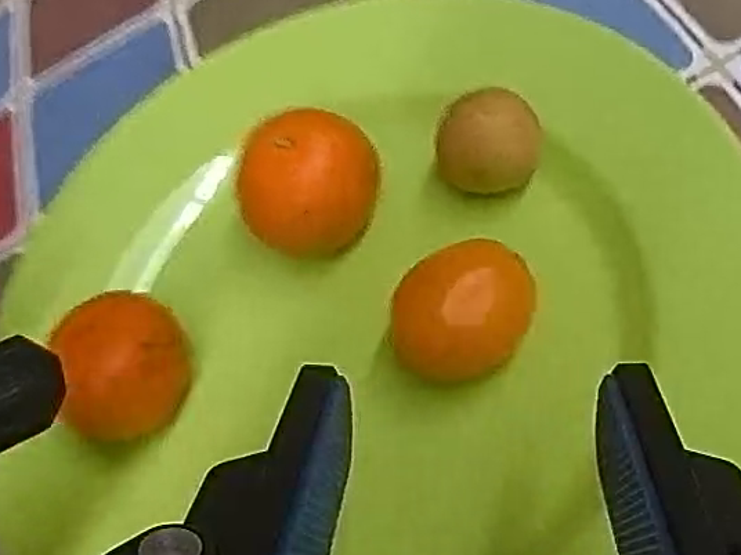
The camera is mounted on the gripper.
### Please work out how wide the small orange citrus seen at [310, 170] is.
3.8cm

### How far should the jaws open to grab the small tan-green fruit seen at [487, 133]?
2.8cm

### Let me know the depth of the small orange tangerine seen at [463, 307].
19.1cm

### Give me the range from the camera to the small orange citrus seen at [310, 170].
21.8cm

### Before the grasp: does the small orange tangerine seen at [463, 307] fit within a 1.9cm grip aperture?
no

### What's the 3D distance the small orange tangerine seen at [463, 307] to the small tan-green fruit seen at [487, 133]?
4.9cm

